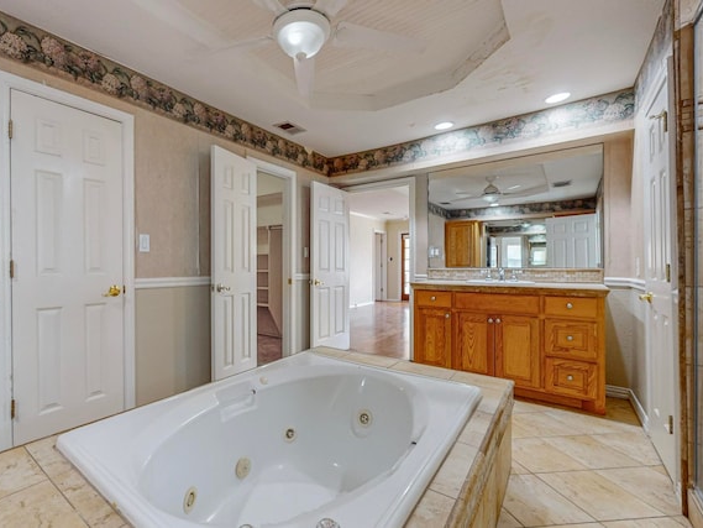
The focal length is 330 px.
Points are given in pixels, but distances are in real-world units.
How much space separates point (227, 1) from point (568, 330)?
2846mm

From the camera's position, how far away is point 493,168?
3085mm

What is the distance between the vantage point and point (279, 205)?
189 inches

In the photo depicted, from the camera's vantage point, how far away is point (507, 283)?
8.97 feet

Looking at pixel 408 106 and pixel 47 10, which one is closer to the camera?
pixel 47 10

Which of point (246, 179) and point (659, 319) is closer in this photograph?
point (659, 319)

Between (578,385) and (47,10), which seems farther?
(578,385)

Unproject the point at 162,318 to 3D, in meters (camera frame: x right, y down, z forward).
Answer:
(-1.35, 0.39, 2.34)

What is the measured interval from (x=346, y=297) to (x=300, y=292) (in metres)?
0.67

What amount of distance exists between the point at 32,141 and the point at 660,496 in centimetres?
350

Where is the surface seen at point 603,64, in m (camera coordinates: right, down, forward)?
(1.56, -1.23, 2.07)

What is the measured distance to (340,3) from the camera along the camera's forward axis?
4.42 feet

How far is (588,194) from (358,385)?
2.44 metres

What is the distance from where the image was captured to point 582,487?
5.05ft

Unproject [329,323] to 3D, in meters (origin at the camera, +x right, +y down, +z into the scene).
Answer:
(-0.26, 0.68, 3.77)

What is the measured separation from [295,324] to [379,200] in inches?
137

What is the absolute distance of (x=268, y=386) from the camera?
150 centimetres

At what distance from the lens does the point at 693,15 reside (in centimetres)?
127

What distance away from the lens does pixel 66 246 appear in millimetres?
1867

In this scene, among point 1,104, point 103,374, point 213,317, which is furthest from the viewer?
point 213,317

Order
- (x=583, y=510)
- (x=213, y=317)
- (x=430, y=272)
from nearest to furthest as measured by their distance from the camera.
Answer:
(x=583, y=510)
(x=213, y=317)
(x=430, y=272)

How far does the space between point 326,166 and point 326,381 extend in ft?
9.68

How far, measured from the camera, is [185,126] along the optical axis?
2.50 metres
